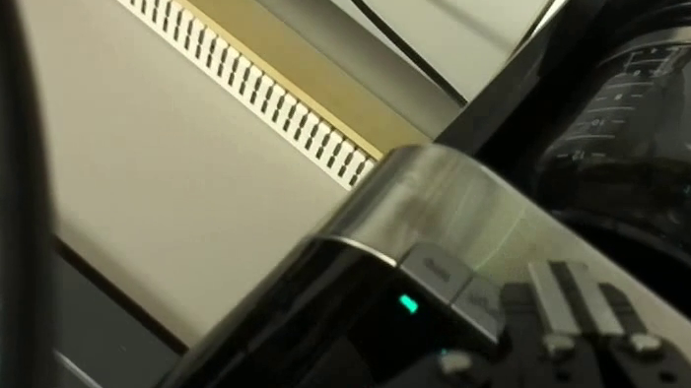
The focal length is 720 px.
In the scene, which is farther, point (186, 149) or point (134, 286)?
point (186, 149)

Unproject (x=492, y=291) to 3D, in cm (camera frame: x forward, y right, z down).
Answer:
(17.2, 3.6, 2.4)

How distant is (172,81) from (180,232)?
0.153 m

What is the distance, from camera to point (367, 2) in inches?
27.50

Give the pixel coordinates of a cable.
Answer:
[8, 224]

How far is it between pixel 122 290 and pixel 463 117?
0.357m

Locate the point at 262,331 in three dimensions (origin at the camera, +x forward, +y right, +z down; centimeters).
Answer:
(17.2, -1.9, 3.3)

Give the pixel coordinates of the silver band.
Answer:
(476,206)

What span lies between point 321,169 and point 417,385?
0.544m

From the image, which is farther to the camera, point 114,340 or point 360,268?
point 114,340

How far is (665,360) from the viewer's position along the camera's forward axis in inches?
4.64

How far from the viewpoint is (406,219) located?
0.183 metres

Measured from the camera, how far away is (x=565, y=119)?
0.953 ft

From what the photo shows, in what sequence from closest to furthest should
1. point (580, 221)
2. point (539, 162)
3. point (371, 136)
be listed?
1. point (580, 221)
2. point (539, 162)
3. point (371, 136)

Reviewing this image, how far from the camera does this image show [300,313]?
17.4 cm

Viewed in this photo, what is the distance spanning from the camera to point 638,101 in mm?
270

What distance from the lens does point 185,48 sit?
655 mm

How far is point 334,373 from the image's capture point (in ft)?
0.548

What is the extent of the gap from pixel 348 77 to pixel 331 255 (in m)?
0.476
